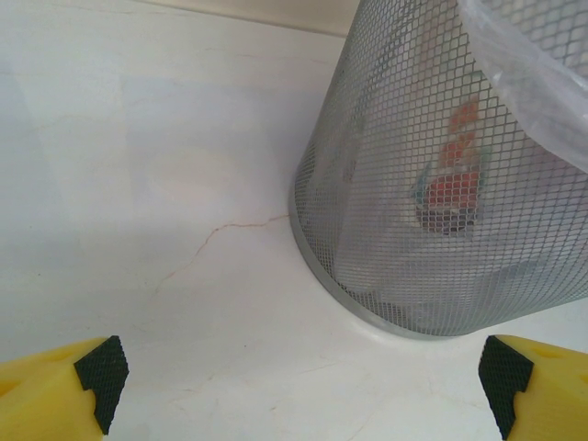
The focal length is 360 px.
Q1. how far apart the point at <382, 102> and the point at <355, 43>
Give it in cm.
A1. 4.7 cm

Q2. How far back from the lens is the point at <528, 182> in cm?
A2. 13.7 cm

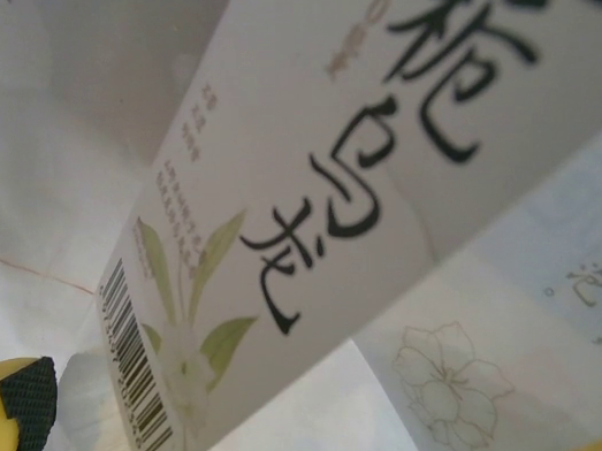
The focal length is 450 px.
Q3. how far apart the point at <60, 321> and the point at <4, 364>
Give it in cm.
A3. 4.2 cm

Q4. How far back from the lens is the point at <355, 384> in cm?
A4. 14.4 cm

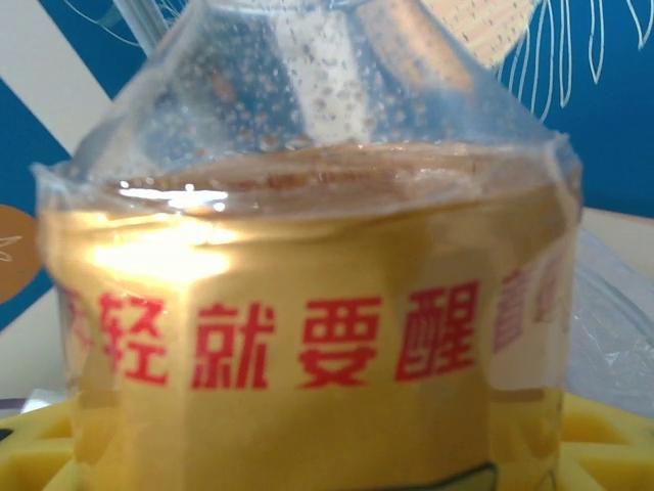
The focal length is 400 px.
Q5. how far apart the point at <626, 145> and the point at <625, 214>
Give it in cm.
A5. 8.5 cm

Q6. How far back from the lens is the point at <118, 67> in cm?
A6. 65.7 cm

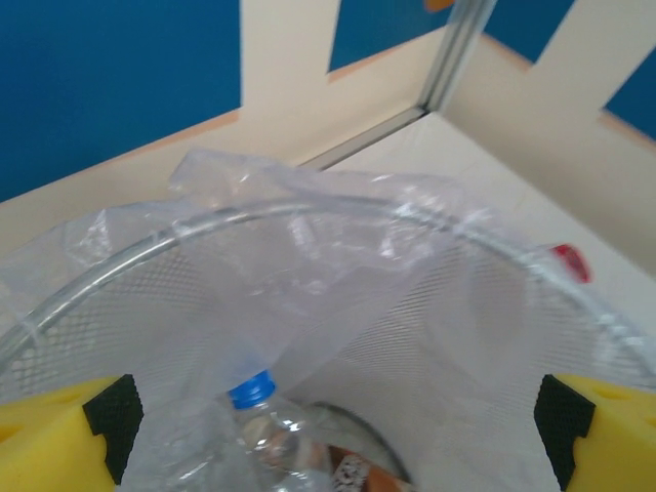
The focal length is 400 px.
Q7. how far apart the point at <134, 217> and the point at <115, 263>
Give it in cm.
A7. 1.7 cm

Q8. How far back from the lens is the point at <68, 436> in cm?
A8. 7.2 cm

